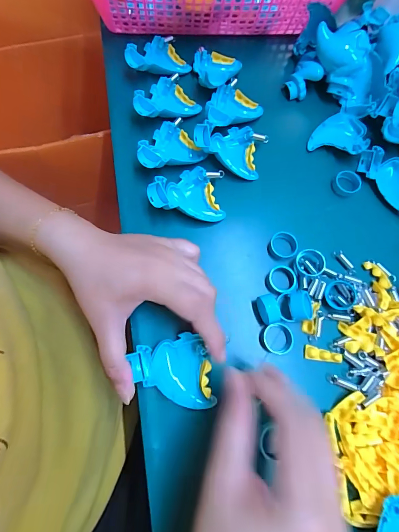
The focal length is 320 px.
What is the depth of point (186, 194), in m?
0.301
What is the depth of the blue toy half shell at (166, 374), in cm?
26.1
